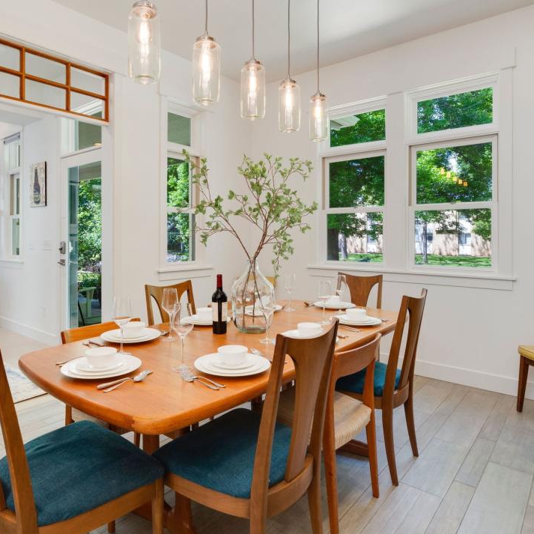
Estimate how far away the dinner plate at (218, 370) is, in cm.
149.1
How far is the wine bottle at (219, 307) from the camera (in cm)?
216.6
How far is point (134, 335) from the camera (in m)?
1.96
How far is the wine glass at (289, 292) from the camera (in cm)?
254.5
